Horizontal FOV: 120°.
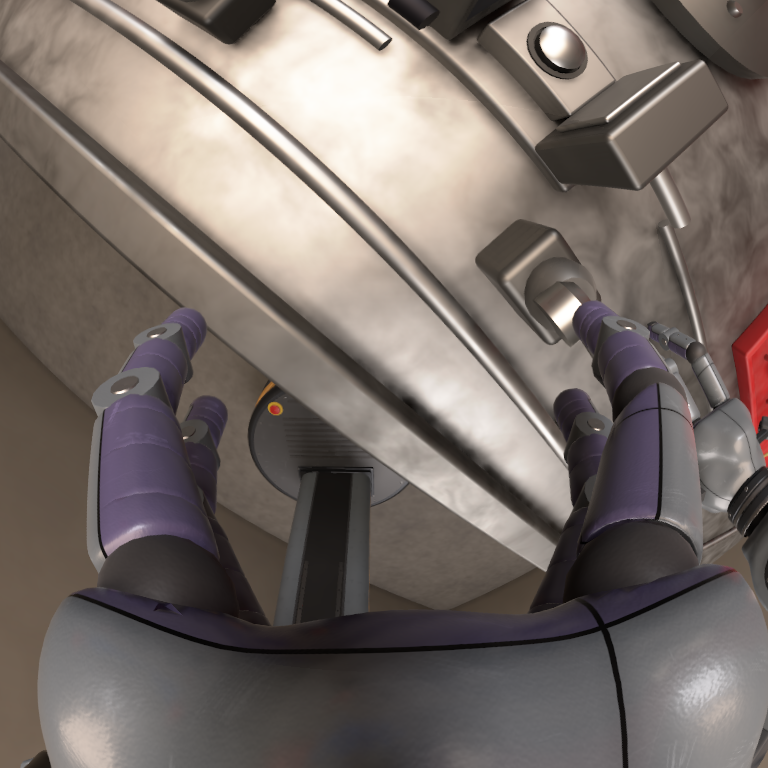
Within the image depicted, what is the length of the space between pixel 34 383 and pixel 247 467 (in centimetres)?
116.7

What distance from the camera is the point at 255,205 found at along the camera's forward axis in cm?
27.2

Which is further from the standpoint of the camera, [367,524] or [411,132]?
[367,524]

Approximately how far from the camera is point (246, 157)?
0.250m

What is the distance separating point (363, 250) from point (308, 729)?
1.019 feet

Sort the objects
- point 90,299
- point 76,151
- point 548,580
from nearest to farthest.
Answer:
point 548,580 → point 76,151 → point 90,299

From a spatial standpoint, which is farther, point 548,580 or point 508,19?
point 508,19

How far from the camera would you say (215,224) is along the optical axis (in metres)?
0.278

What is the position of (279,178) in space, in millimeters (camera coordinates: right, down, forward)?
(-86, -170, 262)

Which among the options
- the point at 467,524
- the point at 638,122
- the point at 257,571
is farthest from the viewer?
the point at 467,524

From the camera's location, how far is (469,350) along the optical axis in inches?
12.83

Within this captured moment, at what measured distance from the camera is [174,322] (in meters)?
0.123

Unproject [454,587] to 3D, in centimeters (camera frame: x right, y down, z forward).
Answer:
(46.8, 135.1, 214.8)

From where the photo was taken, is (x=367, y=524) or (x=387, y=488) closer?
(x=367, y=524)

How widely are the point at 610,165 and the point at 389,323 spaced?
8.89 inches

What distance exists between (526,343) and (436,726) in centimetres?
35.7

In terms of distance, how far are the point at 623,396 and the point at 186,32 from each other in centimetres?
40.2

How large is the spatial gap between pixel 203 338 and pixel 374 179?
8.05 inches

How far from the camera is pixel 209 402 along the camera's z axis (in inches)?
6.16

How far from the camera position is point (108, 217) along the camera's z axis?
0.233 meters

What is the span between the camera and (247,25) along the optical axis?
0.178 meters

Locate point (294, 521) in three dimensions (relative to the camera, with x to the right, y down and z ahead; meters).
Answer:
(-0.268, 0.411, 1.022)

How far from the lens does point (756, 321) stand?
310mm
